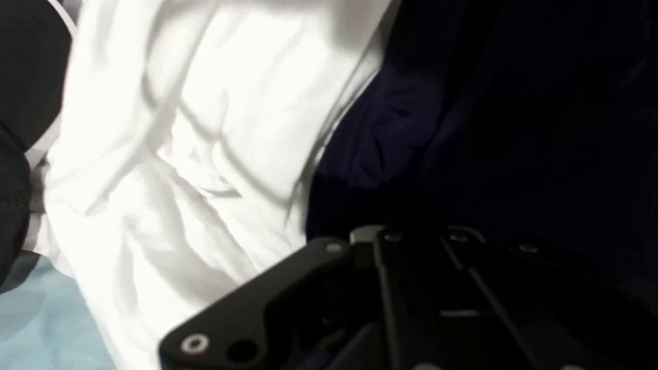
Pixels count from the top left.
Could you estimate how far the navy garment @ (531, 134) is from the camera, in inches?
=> About 6.9 in.
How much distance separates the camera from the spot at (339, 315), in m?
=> About 0.124 m.
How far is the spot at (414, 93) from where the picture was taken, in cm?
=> About 17.1 cm.
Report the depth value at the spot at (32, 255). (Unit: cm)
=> About 32.3 cm.
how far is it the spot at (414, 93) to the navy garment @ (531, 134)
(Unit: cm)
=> About 5.3 cm.
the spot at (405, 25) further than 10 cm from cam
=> Yes.
